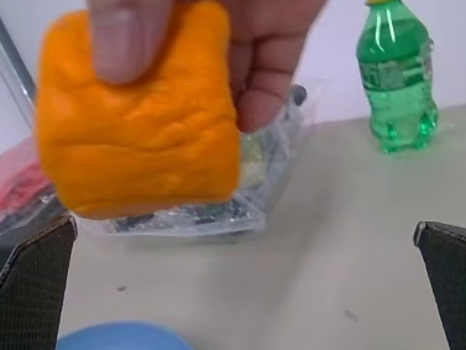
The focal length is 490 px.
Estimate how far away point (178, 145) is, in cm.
12.9
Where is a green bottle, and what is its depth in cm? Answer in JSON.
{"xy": [396, 66], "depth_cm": 46.7}
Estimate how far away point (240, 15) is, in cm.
17.6
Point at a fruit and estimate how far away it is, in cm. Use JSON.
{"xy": [136, 113], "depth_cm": 12.6}
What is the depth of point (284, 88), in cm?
19.4
